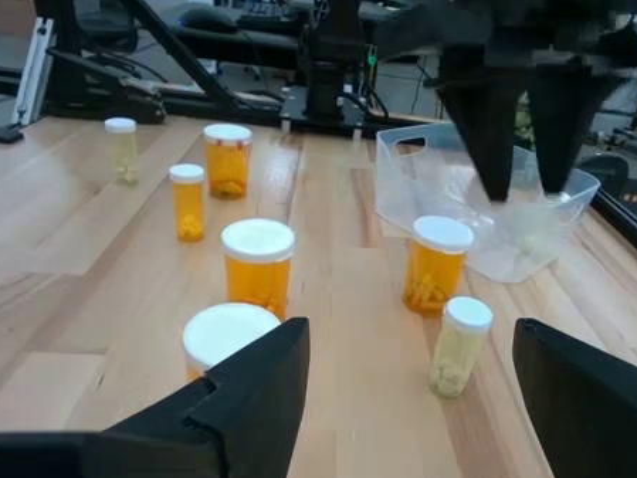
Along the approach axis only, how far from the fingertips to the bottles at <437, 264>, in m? 0.220 metres
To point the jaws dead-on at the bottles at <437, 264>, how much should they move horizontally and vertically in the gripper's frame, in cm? Right by 3.4 centimetres, down by 6.9 centimetres
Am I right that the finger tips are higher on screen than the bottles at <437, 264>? No
